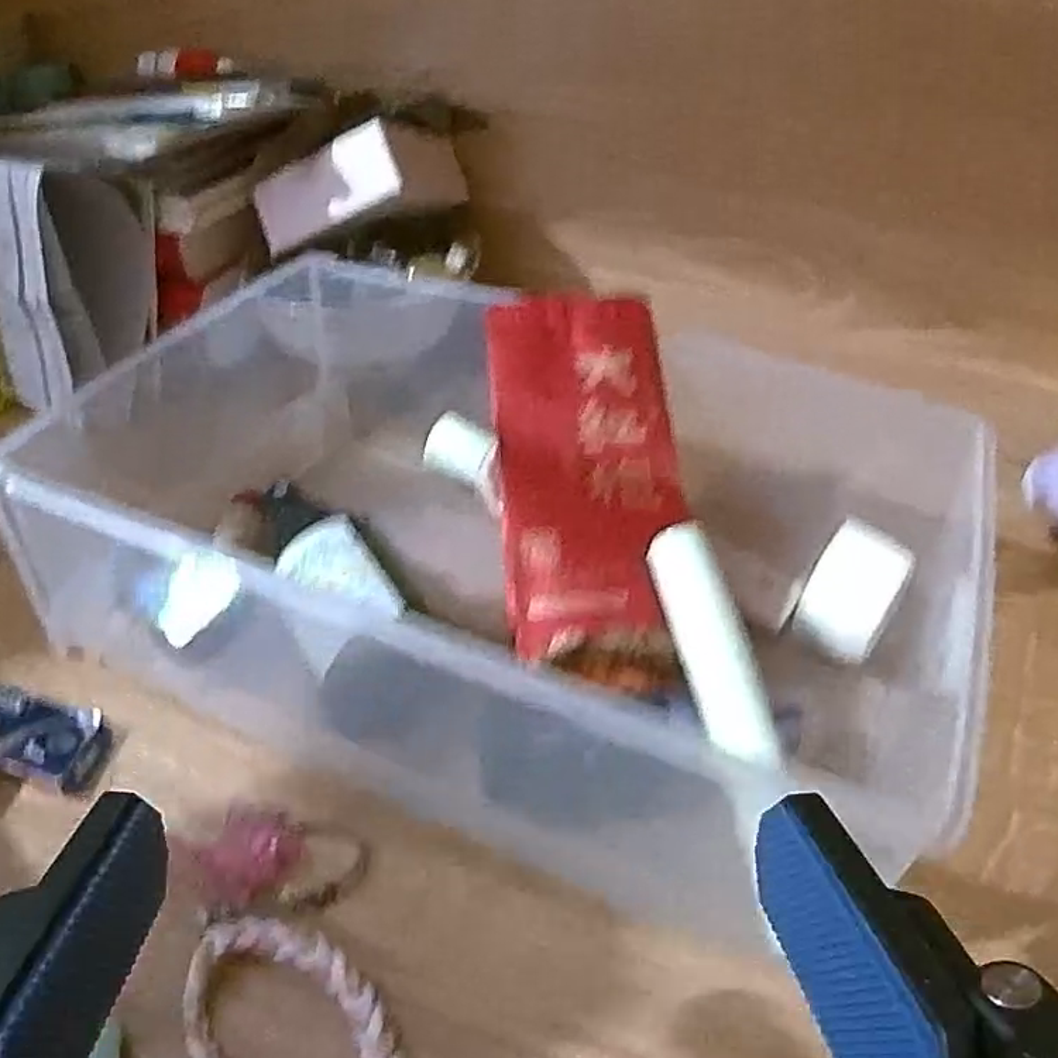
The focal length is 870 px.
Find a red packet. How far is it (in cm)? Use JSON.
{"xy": [584, 469], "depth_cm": 25.6}
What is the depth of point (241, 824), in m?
0.224
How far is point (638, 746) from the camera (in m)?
0.152
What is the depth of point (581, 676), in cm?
22.9
